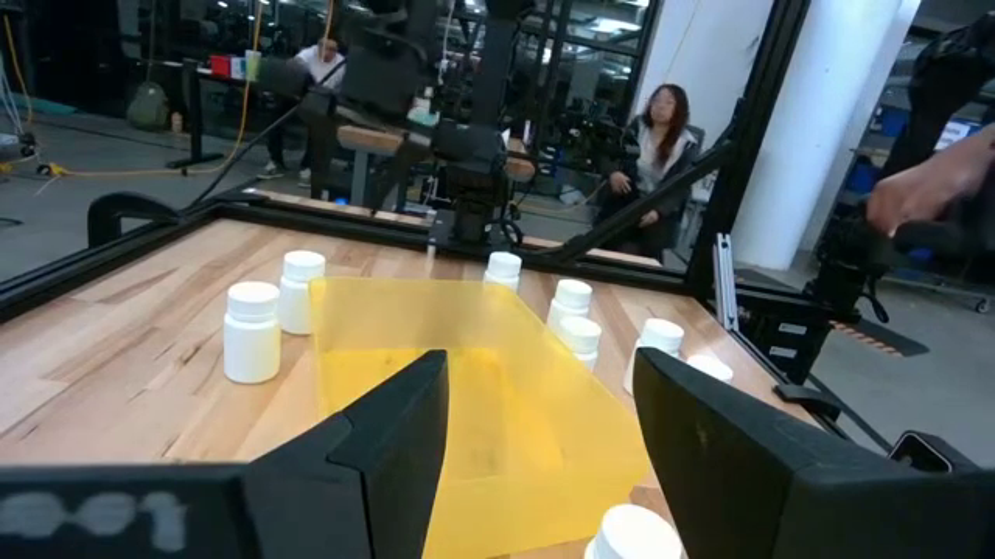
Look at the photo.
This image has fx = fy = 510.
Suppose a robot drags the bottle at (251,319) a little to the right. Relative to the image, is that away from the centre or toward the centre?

toward the centre

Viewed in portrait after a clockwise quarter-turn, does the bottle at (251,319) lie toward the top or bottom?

top

